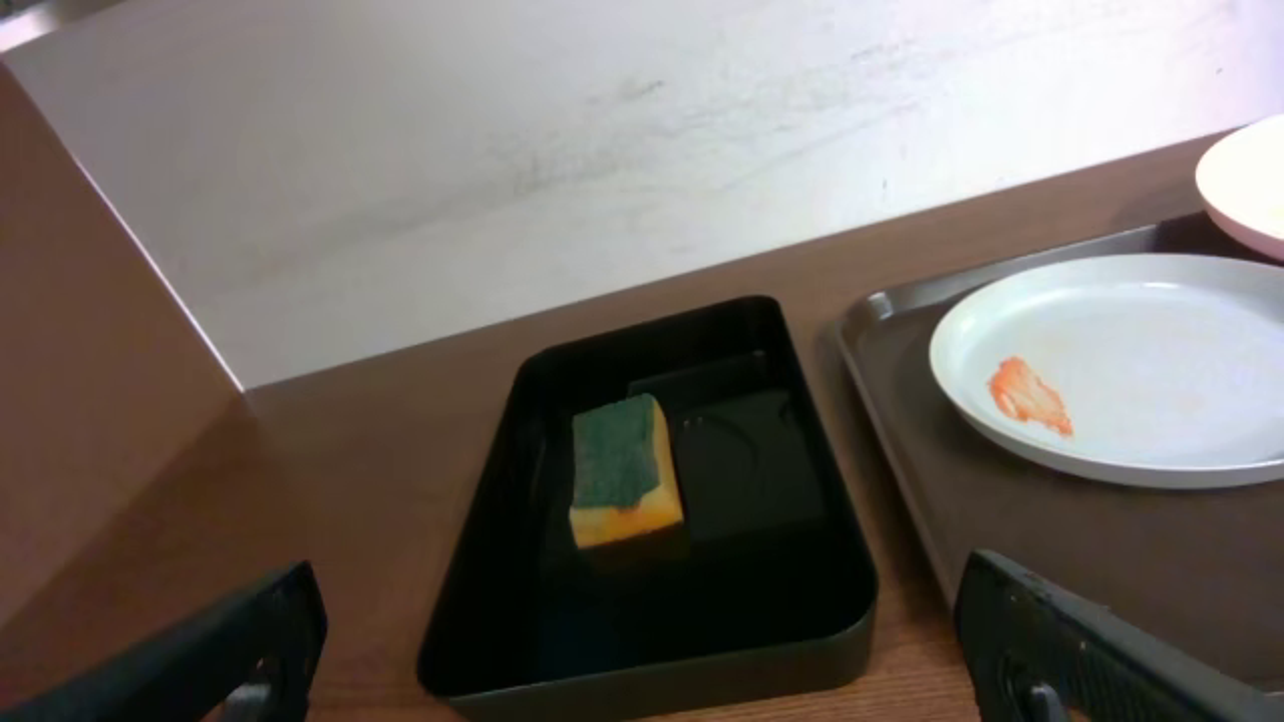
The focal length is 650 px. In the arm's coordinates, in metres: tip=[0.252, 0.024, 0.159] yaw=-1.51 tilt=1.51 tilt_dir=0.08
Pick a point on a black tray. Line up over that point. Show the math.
Black tray: at (564, 640)
Spot straight below the gripper: below the image
Offset right in the image ~ -0.089 m
Offset up in the image ~ 0.134 m
Image right, in the arm's axes = (cos(yaw), sin(yaw)) = (cos(-1.51), sin(-1.51)) = (0.061, -0.998)
Image up, in the arm's axes = (-sin(yaw), cos(yaw)) = (0.998, 0.061)
Move = offset right * image right + offset up * image up = -0.089 * (0.061, -0.998) + 0.134 * (0.998, 0.061) = (0.128, 0.097) m
New position = tip + move = (0.252, 0.024) + (0.128, 0.097) = (0.380, 0.121) m
Length of the move = sqrt(0.128**2 + 0.097**2) = 0.161 m
Lined up before moving (within 0.02 m)? 0.161 >= 0.02, so no
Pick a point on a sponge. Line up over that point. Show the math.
Sponge: at (626, 508)
Spot straight below the gripper: below the image
Offset right in the image ~ -0.053 m
Offset up in the image ~ 0.187 m
Image right, in the arm's axes = (cos(yaw), sin(yaw)) = (cos(-1.51), sin(-1.51)) = (0.061, -0.998)
Image up, in the arm's axes = (-sin(yaw), cos(yaw)) = (0.998, 0.061)
Move = offset right * image right + offset up * image up = -0.053 * (0.061, -0.998) + 0.187 * (0.998, 0.061) = (0.183, 0.064) m
New position = tip + move = (0.252, 0.024) + (0.183, 0.064) = (0.435, 0.088) m
Length of the move = sqrt(0.183**2 + 0.064**2) = 0.194 m
Lined up before moving (within 0.02 m)? 0.194 >= 0.02, so no
